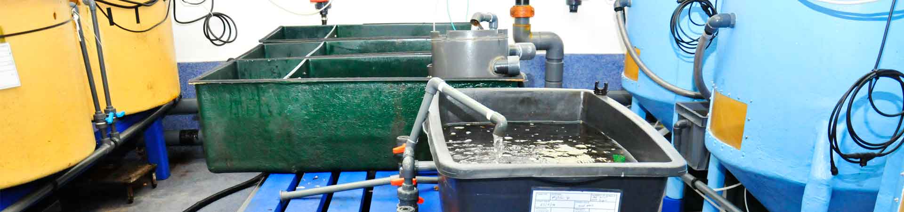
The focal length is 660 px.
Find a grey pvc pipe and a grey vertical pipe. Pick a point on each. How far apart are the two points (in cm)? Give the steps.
Grey pvc pipe: at (348, 188), depth ≈ 259.0 cm
Grey vertical pipe: at (86, 60), depth ≈ 306.8 cm
Gap across the image ≈ 141.0 cm
Depth gap = 306.8 − 259.0 = 47.8 cm
Total distance = √(gap across the image² + depth gap²) = √(141.0² + 47.8²) = 148.9 cm
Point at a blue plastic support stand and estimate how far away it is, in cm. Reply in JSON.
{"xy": [157, 149], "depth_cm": 408.6}
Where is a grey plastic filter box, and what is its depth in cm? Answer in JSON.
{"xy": [691, 133], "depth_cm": 309.4}
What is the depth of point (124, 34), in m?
3.463
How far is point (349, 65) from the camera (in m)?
3.323
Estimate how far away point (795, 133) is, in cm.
217.7
